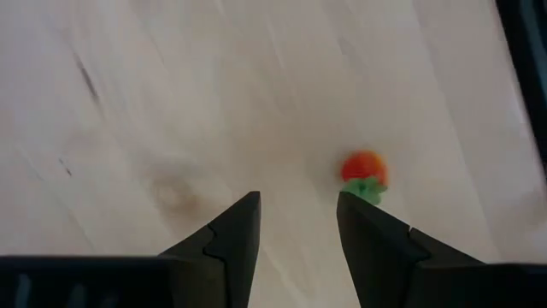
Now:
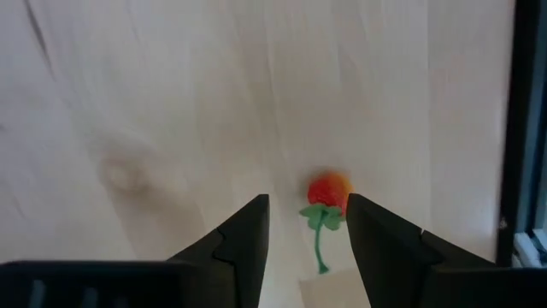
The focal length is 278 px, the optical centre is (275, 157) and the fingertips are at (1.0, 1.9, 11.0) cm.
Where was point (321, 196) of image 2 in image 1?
[356, 170]
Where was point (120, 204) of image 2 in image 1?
[172, 220]
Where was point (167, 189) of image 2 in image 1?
[211, 198]
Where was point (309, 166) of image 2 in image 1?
[338, 151]
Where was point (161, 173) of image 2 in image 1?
[202, 184]
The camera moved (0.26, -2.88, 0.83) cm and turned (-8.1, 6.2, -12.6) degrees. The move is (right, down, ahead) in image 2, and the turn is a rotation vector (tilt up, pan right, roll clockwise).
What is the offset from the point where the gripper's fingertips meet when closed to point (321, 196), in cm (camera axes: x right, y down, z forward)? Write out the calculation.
Same point in image 1: (356, 170)
Lens distortion: small
With the camera's turn undone = (356, 170) rotated by (8.1, -6.2, 12.6) degrees = (324, 145)
Shift in y = 145 - 196 = -51 px
Pixels from centre = 145 - 157 = -12 px
Depth = (focal length * move down - pixels from centre * move ahead) / shift = (278 * (-2.88) - (-12) * 0.83) / (-51) = (-800.64 - (-9.96)) / (-51) = -790.68 / (-51) = 15.5 cm
Right of the camera = (x - centre x) * depth / focal length = (321 - 275) * 15.5 / 278 = 2.6 cm
Down from the camera = (y - centre y) * depth / focal length = (196 - 157) * 15.5 / 278 = 2.2 cm
From the fingertips = (right, down, depth) - fingertips = (2.6, 2.2, 15.5) - (1.0, 1.9, 11.0) = (1.6, 0.3, 4.5) cm
Between the fingers? no
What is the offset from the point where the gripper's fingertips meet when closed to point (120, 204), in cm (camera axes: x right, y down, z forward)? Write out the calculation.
Same point in image 1: (172, 220)
Lens distortion: small
With the camera's turn undone = (172, 220) rotated by (8.1, -6.2, 12.6) degrees = (131, 154)
Shift in y = 154 - 204 = -50 px
Pixels from centre = 154 - 157 = -3 px
Depth = (focal length * move down - pixels from centre * move ahead) / shift = (278 * (-2.88) - (-3) * 0.83) / (-50) = (-800.64 - (-2.49)) / (-50) = -798.15 / (-50) = 16.0 cm
Right of the camera = (x - centre x) * depth / focal length = (120 - 275) * 16.0 / 278 = -8.9 cm
Down from the camera = (y - centre y) * depth / focal length = (204 - 157) * 16.0 / 278 = 2.7 cm
From the fingertips = (right, down, depth) - fingertips = (-8.9, 2.7, 16.0) - (1.0, 1.9, 11.0) = (-9.9, 0.8, 5.0) cm
Between the fingers? no
